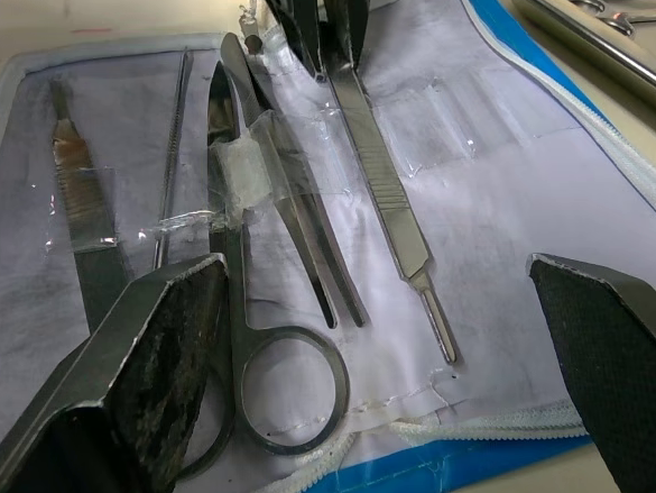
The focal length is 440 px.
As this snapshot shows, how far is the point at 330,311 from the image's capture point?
0.097m

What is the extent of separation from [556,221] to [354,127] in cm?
6.1

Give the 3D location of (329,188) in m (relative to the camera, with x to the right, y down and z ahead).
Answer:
(0.000, -0.016, 0.117)

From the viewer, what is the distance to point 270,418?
0.279 ft

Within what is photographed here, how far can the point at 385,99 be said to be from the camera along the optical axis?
13.9 centimetres

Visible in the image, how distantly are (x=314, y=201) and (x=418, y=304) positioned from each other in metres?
0.037

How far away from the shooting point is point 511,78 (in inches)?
5.53

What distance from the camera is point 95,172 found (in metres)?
0.122

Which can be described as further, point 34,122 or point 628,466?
point 34,122

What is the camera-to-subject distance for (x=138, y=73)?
149mm

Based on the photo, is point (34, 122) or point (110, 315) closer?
point (110, 315)

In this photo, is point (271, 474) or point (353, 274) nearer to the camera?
point (271, 474)

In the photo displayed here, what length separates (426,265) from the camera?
4.08 inches

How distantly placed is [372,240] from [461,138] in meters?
0.044

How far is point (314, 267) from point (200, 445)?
0.142ft

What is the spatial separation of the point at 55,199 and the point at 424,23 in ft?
0.440

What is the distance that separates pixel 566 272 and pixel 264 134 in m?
0.084

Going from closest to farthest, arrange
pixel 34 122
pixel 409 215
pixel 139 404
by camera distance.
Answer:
pixel 139 404 < pixel 409 215 < pixel 34 122

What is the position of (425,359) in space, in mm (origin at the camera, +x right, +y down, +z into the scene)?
(20, 23, 90)

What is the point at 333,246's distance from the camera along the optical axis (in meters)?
0.106

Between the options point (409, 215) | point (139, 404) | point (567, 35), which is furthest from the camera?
point (567, 35)

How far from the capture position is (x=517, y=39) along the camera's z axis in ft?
0.520

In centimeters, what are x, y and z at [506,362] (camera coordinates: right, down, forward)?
(3.6, 2.3, 8.8)
